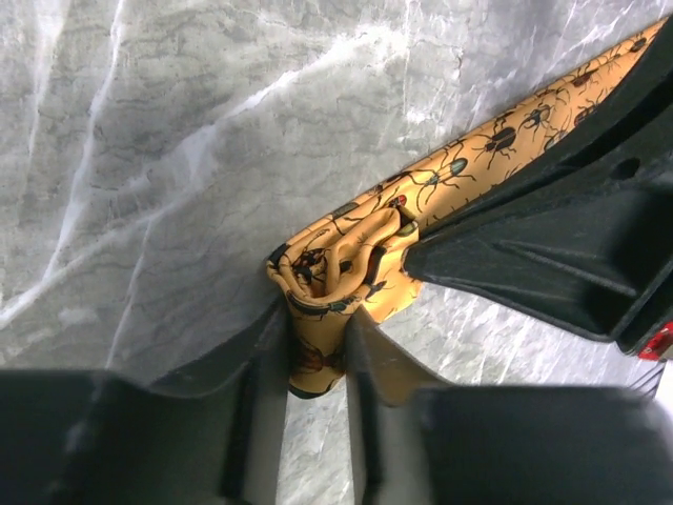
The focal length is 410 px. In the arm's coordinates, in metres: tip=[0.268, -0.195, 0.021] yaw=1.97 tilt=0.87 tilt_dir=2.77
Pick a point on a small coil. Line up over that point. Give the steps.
Small coil: pixel (342, 258)
Where the gripper would land: (300, 294)
Error right in the image ~ 0.008 m
Error up in the image ~ 0.017 m
Image right, in the arm's axes = (cos(yaw), sin(yaw)) = (cos(1.97), sin(1.97)) = (-0.389, 0.921)
Image up, in the arm's axes = (-sin(yaw), cos(yaw)) = (-0.921, -0.389)
Move = error right * image right + error up * image up = 0.008 * (-0.389, 0.921) + 0.017 * (-0.921, -0.389) = (-0.019, 0.001) m
Goal = tip + move = (0.268, -0.195) + (-0.019, 0.001) = (0.249, -0.194) m
Length of the move = sqrt((-0.019)**2 + 0.001**2) = 0.019 m
Already lined up (within 0.02 m)? 0.019 < 0.02, so yes
